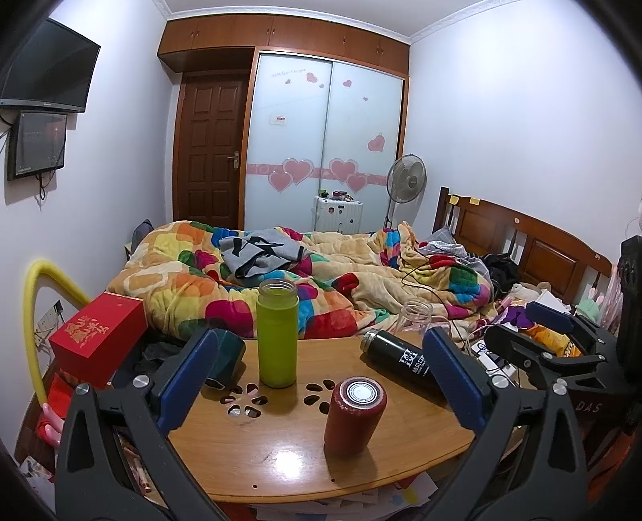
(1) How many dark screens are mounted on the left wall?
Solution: Two
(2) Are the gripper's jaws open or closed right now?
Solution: The gripper is open, with its jaws spread wide apart.
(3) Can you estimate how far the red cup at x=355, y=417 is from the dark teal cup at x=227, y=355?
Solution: 23.7 centimeters
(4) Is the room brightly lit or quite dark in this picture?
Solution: Brightly lit
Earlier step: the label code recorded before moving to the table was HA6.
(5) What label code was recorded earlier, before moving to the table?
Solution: HA6
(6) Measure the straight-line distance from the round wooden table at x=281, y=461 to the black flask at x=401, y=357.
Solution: 27.2 centimeters
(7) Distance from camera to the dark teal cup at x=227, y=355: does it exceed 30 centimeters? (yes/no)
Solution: yes
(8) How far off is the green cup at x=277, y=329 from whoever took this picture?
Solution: 33.4 centimeters
